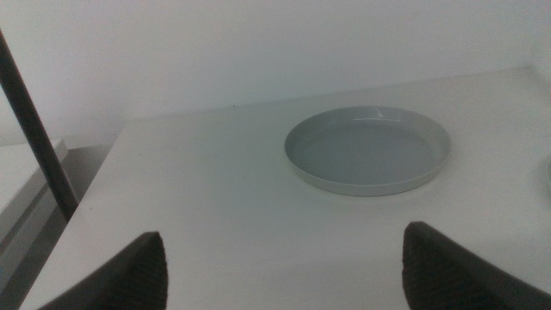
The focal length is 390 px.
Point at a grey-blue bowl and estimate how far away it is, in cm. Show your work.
Location: (368, 148)
Opposite edges: (285, 151), (448, 151)
Apparent size = 448 - 285 = 163 px
True size ≈ 18.6 cm
Depth = focal length * true size / apparent size = 390 * 18.6 / 163 = 44.5 cm
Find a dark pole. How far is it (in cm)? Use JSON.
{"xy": [35, 129], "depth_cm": 39.1}
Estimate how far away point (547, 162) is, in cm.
41.9
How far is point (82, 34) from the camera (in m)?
0.57
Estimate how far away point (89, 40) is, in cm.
57.6
